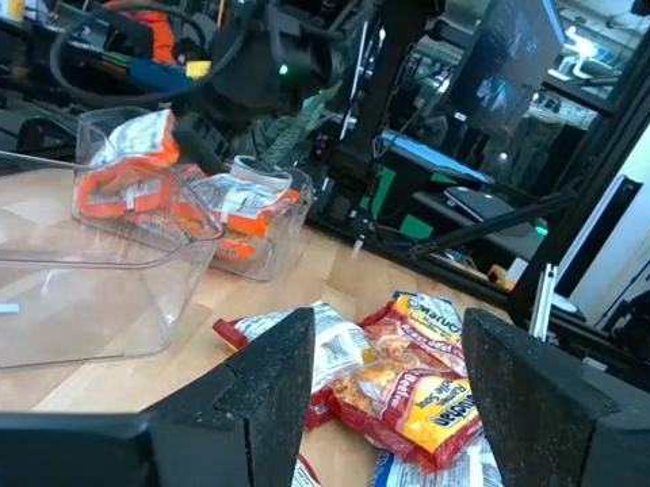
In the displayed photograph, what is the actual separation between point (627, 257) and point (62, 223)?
12.075 feet

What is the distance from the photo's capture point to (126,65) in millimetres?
1871

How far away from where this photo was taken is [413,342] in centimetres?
44.7

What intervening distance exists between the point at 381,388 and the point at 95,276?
10.71 inches

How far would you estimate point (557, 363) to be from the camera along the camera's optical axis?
73 millimetres

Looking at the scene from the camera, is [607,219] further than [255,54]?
Yes

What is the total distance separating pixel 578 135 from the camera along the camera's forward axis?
11.200 ft

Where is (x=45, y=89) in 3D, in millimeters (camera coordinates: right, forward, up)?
(-1900, 3067, 1046)

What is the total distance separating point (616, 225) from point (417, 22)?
3144 mm

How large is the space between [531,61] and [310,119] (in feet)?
2.913

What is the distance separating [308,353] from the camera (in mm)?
92

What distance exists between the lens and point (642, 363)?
768mm

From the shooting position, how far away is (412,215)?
1154 millimetres

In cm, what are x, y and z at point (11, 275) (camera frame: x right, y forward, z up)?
(-25.1, 36.2, -2.6)

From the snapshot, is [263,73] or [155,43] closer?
[263,73]

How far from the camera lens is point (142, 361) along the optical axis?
0.333 metres

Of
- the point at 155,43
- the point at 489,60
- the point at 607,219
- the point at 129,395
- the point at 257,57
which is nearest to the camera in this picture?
the point at 129,395

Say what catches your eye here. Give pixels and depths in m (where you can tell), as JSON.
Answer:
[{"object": "orange packet", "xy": [125, 171], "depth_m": 0.468}, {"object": "clear bin", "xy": [45, 298]}, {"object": "small clear tub", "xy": [271, 222]}]
